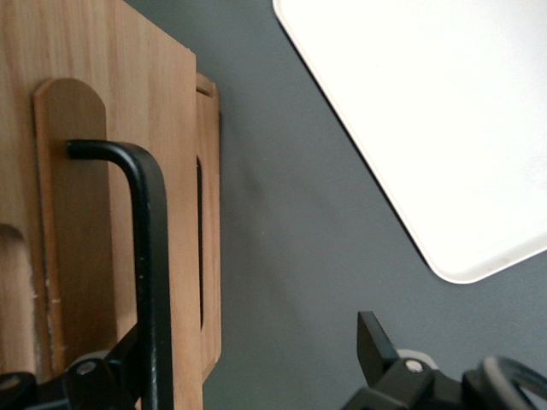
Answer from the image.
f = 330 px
How should the jaws travel relative to themselves to get to the handle seen at (152, 257)? No need to be exact. Tell me briefly.
Answer: Should be 3 centimeters left, 4 centimeters up and 4 centimeters back.
